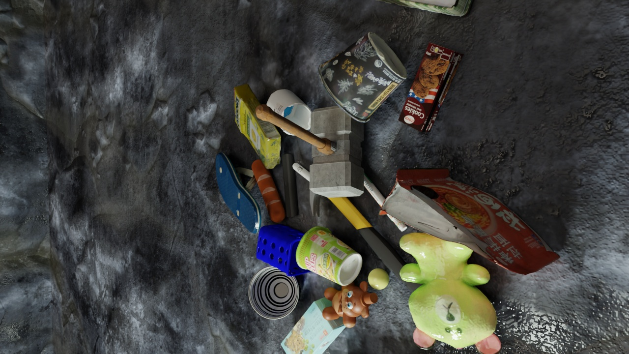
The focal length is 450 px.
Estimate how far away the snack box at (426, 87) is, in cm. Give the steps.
Edge pixels: (446, 47), (413, 128)
Physical size: about 14.9 cm
Size in the image = sqrt((446 - 413)^2 + (128 - 47)^2) = 87 px
Distance = focal length * physical size / size in the image = 450 * 14.9 / 87 = 77.1 cm
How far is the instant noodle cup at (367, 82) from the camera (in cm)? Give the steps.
Edge pixels: (334, 101), (396, 55)
Physical size: about 14.0 cm
Size in the image = sqrt((396 - 334)^2 + (101 - 55)^2) = 77 px
Distance = focal length * physical size / size in the image = 450 * 14.0 / 77 = 81.8 cm
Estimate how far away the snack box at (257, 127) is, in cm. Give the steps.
Edge pixels: (233, 88), (280, 160)
Physical size: about 20.3 cm
Size in the image = sqrt((280 - 233)^2 + (160 - 88)^2) = 86 px
Distance = focal length * physical size / size in the image = 450 * 20.3 / 86 = 106.2 cm
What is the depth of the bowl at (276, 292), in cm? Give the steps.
Edge pixels: (271, 266), (271, 319)
Physical size: about 12.4 cm
Size in the image = 319 - 266 = 53 px
Distance = focal length * physical size / size in the image = 450 * 12.4 / 53 = 105.3 cm
